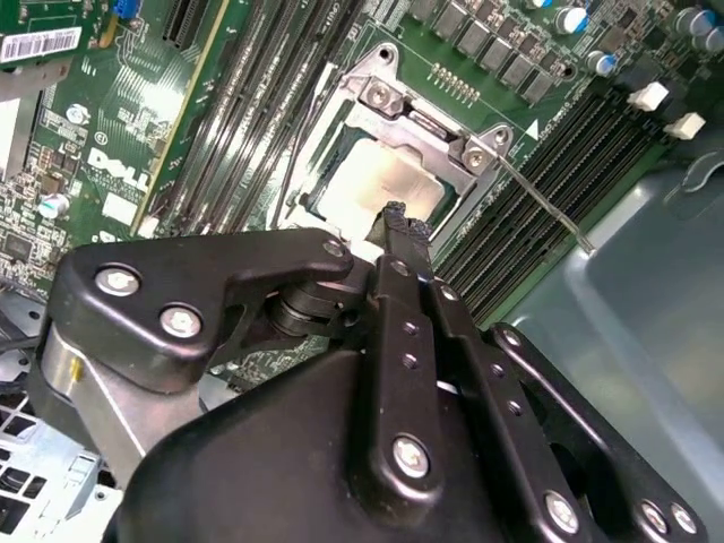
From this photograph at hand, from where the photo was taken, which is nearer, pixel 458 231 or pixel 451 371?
pixel 451 371

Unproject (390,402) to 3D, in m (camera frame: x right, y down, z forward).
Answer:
(0.005, 0.021, 0.070)

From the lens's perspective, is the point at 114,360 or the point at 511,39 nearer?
the point at 114,360

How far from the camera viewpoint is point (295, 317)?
109mm

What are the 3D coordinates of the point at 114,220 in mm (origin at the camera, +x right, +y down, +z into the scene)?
(-112, -22, 203)

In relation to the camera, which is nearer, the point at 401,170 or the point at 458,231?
the point at 401,170

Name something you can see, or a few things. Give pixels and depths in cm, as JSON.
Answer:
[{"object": "cpu", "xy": [379, 181], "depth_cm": 18.4}]

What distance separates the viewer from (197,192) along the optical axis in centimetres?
19.1

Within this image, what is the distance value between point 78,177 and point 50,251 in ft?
0.149

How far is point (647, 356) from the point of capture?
0.154 meters

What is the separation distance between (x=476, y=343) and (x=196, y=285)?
61mm

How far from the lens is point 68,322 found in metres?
0.068

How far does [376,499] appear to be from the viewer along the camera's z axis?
0.192 ft

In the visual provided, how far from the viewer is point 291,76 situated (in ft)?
0.551

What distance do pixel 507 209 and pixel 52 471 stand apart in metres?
0.263

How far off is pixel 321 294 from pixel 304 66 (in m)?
0.100

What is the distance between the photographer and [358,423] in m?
0.070

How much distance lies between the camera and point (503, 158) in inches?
7.17
